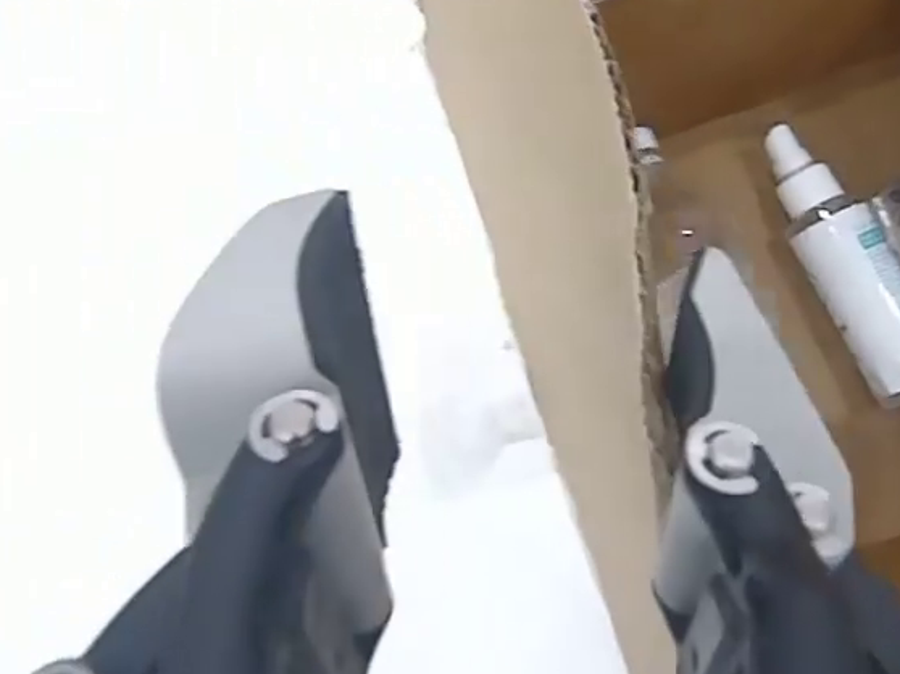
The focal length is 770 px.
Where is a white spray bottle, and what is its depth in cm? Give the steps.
Pixel: (873, 300)
Edge pixels: (811, 282), (887, 240)
Apparent size = sqrt((887 - 811)^2 + (282 - 240)^2) = 87 px
Actual size ≈ 3.5 cm
Depth = focal length * actual size / apparent size = 770 * 3.5 / 87 = 31.0 cm
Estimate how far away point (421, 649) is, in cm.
37.3
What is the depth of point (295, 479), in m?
0.087
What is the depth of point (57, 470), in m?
0.412
